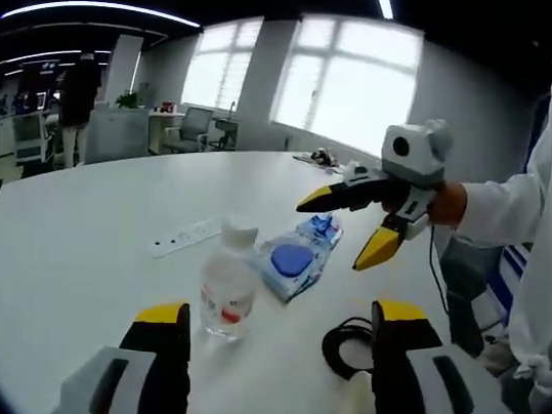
Query: Which sits closer to the camera, the surface at (315, 216) or the bottle @ (227, 292), in this frame?
Result: The bottle @ (227, 292).
Query: Which sits closer to the camera, the surface at (324, 160) or the surface at (259, 145), in this frame?
Result: The surface at (324, 160).
Query: Which sits closer to the camera, the surface at (418, 145) or the surface at (338, 71), in this frame?
Result: The surface at (418, 145).
Query: Checking: how far is the surface at (315, 71) from my camera right now? Round it.
Result: Around 2.3 m.
Query: the depth at the surface at (122, 105)? Round it.
Result: Around 2.4 m.
